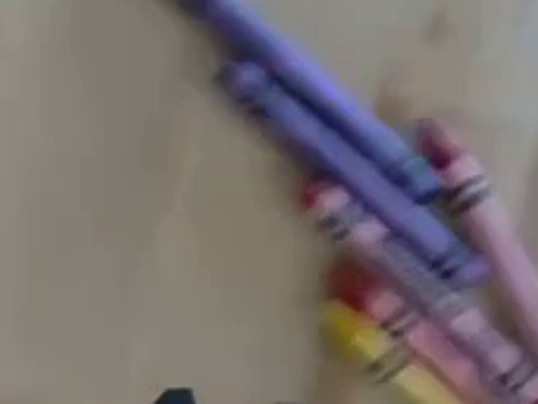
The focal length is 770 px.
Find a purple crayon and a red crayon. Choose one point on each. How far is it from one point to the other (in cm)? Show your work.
Purple crayon: at (253, 88), depth ≈ 17.6 cm
Red crayon: at (480, 213), depth ≈ 18.8 cm
Gap in the image plane ≈ 6.3 cm
Depth gap = 18.8 - 17.6 = 1.2 cm
Total distance = √(gap in the image plane² + depth gap²) = √(6.3² + 1.2²) = 6.4 cm
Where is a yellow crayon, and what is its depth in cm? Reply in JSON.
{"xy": [364, 343], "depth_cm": 19.0}
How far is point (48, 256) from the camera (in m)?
0.18
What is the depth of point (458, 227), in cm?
19.0
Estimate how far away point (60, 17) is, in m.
0.17
